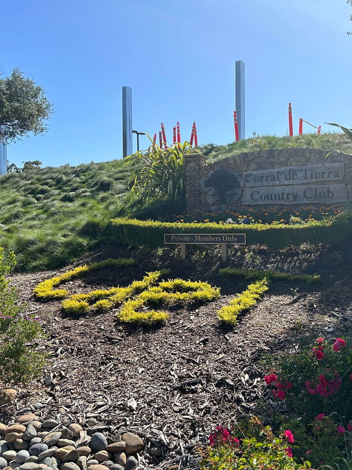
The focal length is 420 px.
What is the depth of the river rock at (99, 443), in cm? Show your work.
Endpoints: (97, 432), (97, 451)
True size ≈ 14.0 cm
Size in the image = 451 − 432 = 19 px
Distance = focal length × true size ÷ size in the image = 420 × 14.0 ÷ 19 = 309.5 cm
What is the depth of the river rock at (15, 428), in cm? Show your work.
Endpoints: (6, 429), (25, 428)
True size ≈ 15.0 cm
Size in the image = √((25 − 6)² + (429 − 428)²) = 19 px
Distance = focal length × true size ÷ size in the image = 420 × 15.0 ÷ 19 = 331.6 cm
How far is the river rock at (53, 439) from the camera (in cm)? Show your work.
Endpoints: (47, 445), (61, 432)
True size ≈ 14.2 cm
Size in the image = √((61 − 47)² + (445 − 432)²) = 19 px
Distance = focal length × true size ÷ size in the image = 420 × 14.2 ÷ 19 = 313.9 cm
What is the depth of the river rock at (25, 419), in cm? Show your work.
Endpoints: (15, 421), (36, 416)
True size ≈ 16.7 cm
Size in the image = √((36 − 15)² + (421 − 416)²) = 22 px
Distance = focal length × true size ÷ size in the image = 420 × 16.7 ÷ 22 = 318.8 cm
